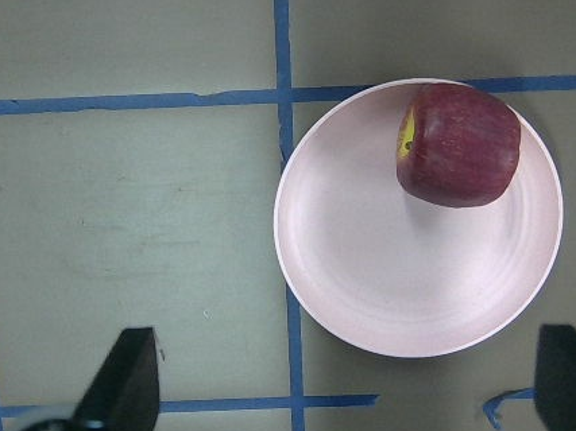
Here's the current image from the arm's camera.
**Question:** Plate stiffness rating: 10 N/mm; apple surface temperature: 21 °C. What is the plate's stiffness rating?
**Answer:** The plate's stiffness rating is 10 N/mm.

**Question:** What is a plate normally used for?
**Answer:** It is normally used for holding or serving food.

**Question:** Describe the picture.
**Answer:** A dark red apple sits on a pale pink plate on a greenish-grey surface marked with blue tape, with dark gripper fingers at the lower edges.

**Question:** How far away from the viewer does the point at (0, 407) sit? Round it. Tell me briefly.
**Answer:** It's roughly 51 cm from the lens.

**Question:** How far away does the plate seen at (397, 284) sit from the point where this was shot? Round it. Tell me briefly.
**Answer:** The camera is 47 cm from the plate seen at (397, 284).

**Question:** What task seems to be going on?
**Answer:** A gripper seems to be moving an item onto or off a dish.

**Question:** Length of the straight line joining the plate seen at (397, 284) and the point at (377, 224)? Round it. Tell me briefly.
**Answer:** I'd say 5 cm.

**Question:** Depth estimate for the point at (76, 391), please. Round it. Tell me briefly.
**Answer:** 50 cm or so.

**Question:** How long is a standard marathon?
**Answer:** About 42.2 kilometres

